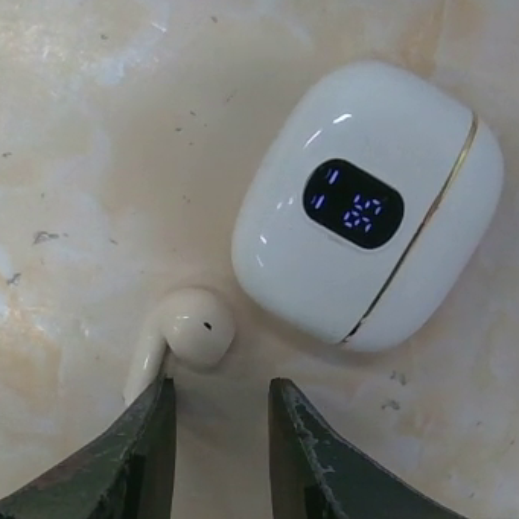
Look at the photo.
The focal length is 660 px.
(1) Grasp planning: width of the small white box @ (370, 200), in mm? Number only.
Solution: 44
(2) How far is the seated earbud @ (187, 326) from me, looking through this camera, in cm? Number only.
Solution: 14.5
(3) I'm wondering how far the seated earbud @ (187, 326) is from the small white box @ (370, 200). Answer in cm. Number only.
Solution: 4.9
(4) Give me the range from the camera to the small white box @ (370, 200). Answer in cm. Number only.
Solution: 12.0
